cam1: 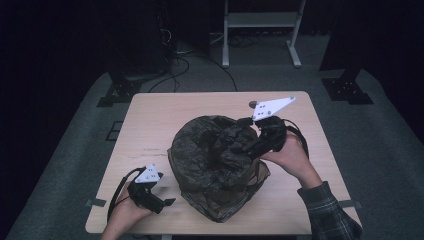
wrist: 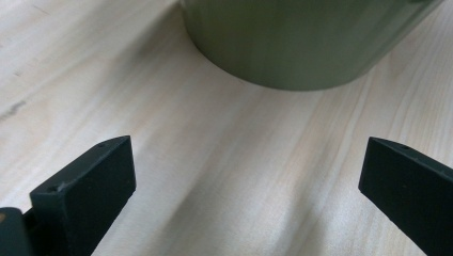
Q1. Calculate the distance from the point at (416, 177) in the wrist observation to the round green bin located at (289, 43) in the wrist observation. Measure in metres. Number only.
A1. 0.082

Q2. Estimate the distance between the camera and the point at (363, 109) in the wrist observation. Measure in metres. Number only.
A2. 0.150

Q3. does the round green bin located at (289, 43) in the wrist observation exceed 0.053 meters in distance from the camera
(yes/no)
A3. yes

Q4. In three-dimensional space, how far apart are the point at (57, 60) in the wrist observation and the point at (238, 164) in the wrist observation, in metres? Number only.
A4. 0.147

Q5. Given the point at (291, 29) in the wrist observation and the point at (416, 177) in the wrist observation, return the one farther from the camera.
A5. point at (291, 29) in the wrist observation

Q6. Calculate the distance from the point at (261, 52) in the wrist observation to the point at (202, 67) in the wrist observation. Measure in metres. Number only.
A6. 0.048

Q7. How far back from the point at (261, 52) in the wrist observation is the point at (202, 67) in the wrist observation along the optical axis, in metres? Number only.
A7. 0.032

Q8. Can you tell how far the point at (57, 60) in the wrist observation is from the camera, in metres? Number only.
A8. 0.162

